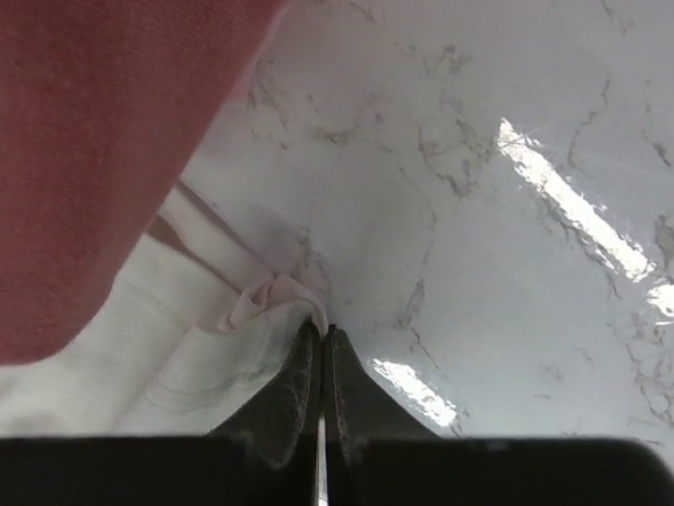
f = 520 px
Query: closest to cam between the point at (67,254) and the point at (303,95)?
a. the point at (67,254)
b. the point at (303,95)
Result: a. the point at (67,254)
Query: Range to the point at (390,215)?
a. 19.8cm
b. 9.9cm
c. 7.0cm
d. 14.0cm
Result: d. 14.0cm
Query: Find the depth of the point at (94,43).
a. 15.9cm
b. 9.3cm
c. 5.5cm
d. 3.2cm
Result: c. 5.5cm
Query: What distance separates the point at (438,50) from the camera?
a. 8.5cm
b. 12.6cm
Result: b. 12.6cm
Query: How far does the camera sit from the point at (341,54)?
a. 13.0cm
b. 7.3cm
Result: a. 13.0cm
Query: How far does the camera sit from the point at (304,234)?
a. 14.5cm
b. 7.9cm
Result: a. 14.5cm
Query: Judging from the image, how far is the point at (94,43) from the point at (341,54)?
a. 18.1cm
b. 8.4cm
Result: b. 8.4cm
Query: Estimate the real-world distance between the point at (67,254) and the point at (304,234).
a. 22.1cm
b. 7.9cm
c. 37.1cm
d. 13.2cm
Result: b. 7.9cm
